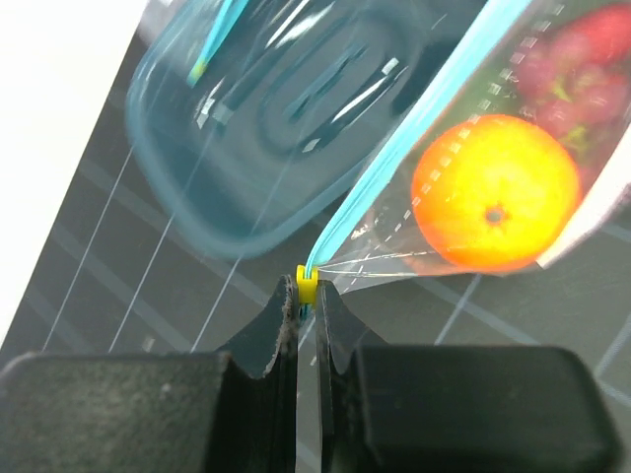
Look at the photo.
### Please determine whether pixel [103, 143] is closer to the camera than pixel [259, 29].
nope

### Does pixel [86, 69] lie farther from the camera than pixel [261, 126]?
yep

### Need depth of pixel [308, 60] from the camera. Report lengths in cm. A rough figure will do. Number only.
41

### Check whether the distance from the camera to pixel [167, 314] is below 100 cm.
yep

### Pixel [155, 62] is how far from the camera? Report lengths in cm. A rough figure will do. Number only.
48

